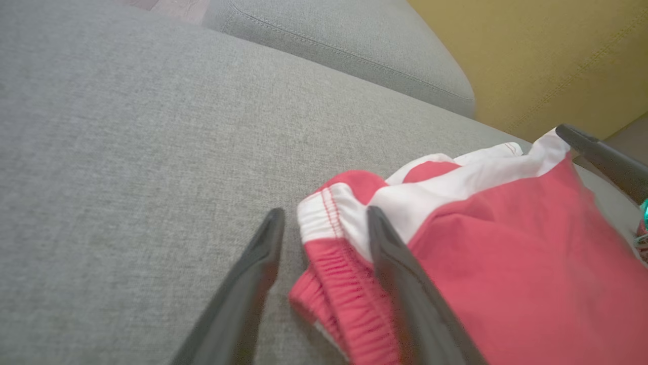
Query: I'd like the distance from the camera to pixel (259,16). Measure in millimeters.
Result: ~354 mm
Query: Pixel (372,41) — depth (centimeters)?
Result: ~42.4 cm
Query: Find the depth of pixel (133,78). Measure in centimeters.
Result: ~14.1 cm
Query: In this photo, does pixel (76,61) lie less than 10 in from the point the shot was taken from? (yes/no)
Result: Yes
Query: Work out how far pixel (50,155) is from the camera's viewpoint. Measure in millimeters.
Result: ~98 mm
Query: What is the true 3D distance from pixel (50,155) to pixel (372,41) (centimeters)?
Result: ~45.5 cm
